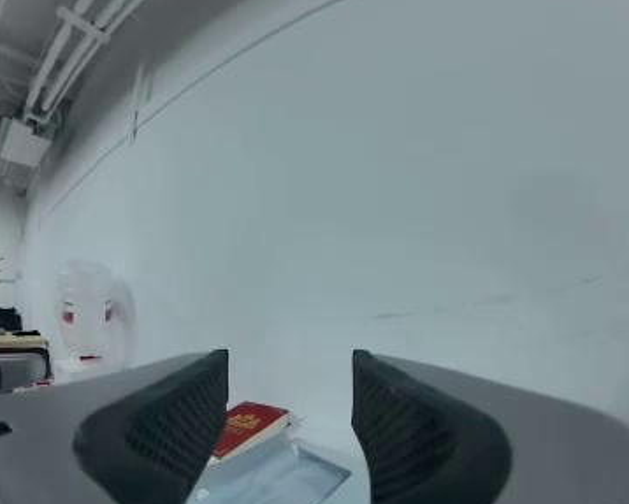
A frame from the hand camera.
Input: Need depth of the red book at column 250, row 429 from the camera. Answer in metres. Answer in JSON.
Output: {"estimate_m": 0.614}
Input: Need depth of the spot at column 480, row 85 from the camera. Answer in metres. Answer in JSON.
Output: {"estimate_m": 0.535}
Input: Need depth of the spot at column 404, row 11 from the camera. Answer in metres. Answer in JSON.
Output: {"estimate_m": 0.619}
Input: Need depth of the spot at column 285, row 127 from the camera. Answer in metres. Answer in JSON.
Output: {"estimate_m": 0.780}
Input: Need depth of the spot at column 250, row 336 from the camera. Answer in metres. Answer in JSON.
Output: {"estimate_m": 0.779}
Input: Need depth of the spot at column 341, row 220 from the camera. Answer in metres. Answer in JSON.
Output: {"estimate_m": 0.681}
